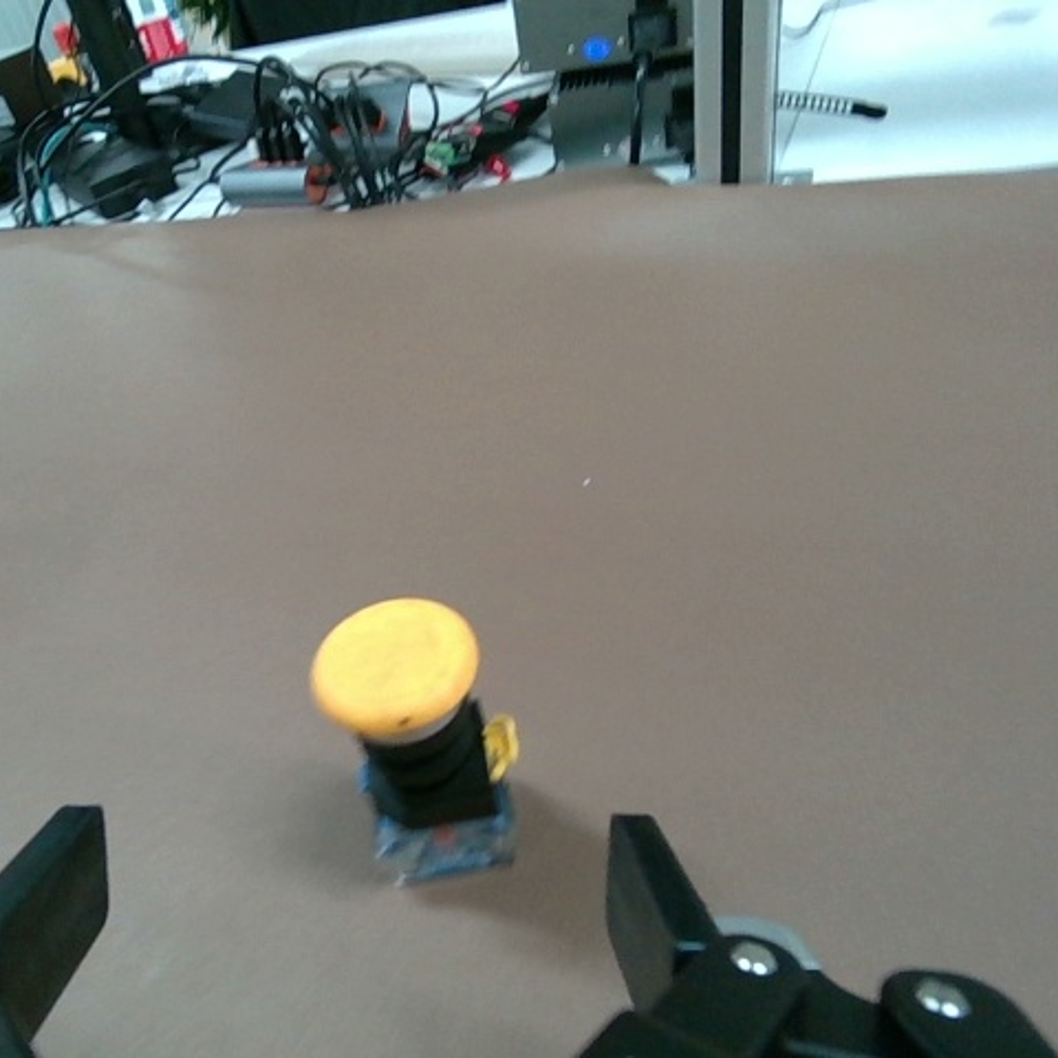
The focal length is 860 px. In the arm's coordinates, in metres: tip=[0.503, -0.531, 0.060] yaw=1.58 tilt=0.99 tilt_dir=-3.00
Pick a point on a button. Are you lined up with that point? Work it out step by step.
Button: pixel (417, 737)
Going straight down, the gripper lands at: (431, 1006)
Offset right in the image: about 0.011 m
Offset up in the image: about 0.032 m
Image right, in the arm's axes = (cos(yaw), sin(yaw)) = (cos(1.58), sin(1.58)) = (-0.009, 1.000)
Image up, in the arm's axes = (-sin(yaw), cos(yaw)) = (-1.000, -0.009)
Move = offset right * image right + offset up * image up = 0.011 * (-0.009, 1.000) + 0.032 * (-1.000, -0.009) = (-0.032, 0.011) m
Goal = tip + move = (0.503, -0.531) + (-0.032, 0.011) = (0.471, -0.520) m
Distance to move = sqrt((-0.032)^2 + 0.011^2) = 0.034 m
Lined up (within 0.02 m)? 0.034 >= 0.02, so no
